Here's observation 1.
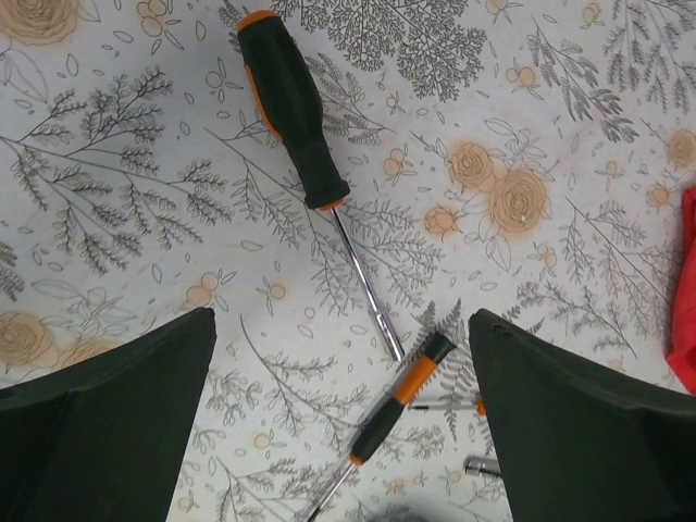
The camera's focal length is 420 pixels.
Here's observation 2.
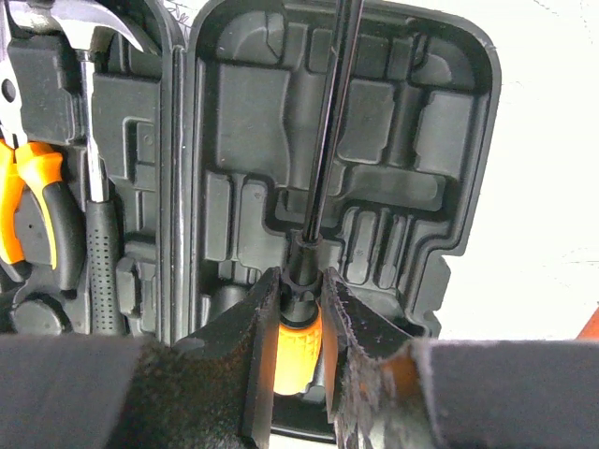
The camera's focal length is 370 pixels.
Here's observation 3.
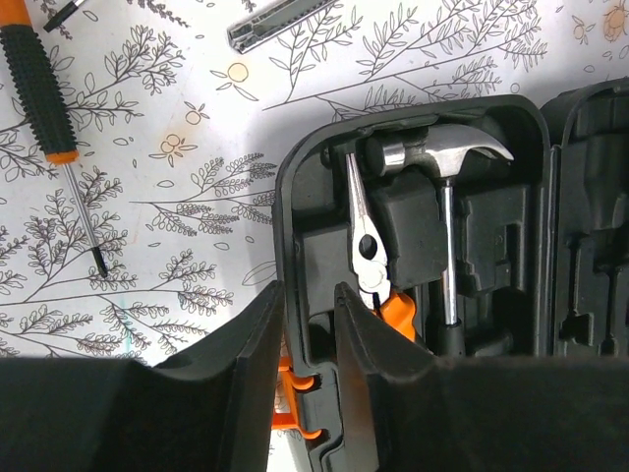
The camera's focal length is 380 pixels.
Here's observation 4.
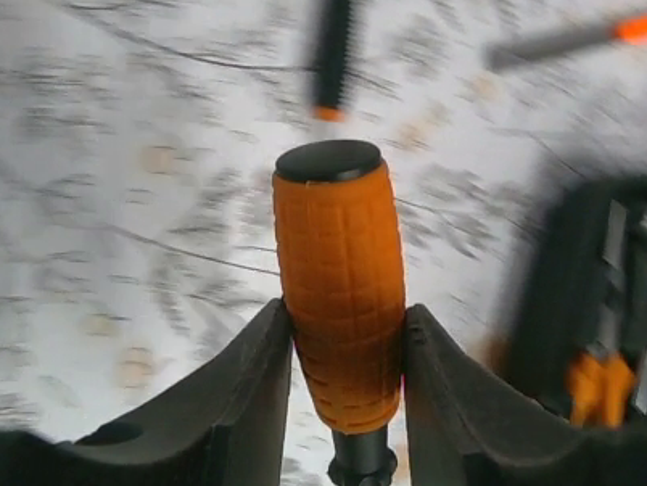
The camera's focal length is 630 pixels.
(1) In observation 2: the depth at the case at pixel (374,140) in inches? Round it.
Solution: 7in
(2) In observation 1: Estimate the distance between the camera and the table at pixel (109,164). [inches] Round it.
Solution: 8in
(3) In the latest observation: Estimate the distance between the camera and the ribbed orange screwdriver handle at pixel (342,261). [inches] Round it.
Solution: 5in
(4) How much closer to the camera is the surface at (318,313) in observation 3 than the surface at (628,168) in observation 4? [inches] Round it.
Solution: 5in
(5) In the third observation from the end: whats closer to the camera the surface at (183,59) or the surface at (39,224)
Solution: the surface at (183,59)
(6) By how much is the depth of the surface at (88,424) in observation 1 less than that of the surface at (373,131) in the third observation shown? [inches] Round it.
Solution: 3in
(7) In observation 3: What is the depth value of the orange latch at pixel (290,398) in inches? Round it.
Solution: 7in
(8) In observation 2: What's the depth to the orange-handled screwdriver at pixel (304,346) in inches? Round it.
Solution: 6in
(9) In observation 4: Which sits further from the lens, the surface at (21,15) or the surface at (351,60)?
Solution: the surface at (351,60)
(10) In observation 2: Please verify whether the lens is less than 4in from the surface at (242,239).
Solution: nope
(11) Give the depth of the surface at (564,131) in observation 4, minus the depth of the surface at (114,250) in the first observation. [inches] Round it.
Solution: 3in
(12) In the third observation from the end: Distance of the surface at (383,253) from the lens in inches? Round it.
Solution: 8in
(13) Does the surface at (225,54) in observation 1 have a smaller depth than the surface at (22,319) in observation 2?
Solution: yep
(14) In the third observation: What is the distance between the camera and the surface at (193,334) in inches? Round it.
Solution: 7in
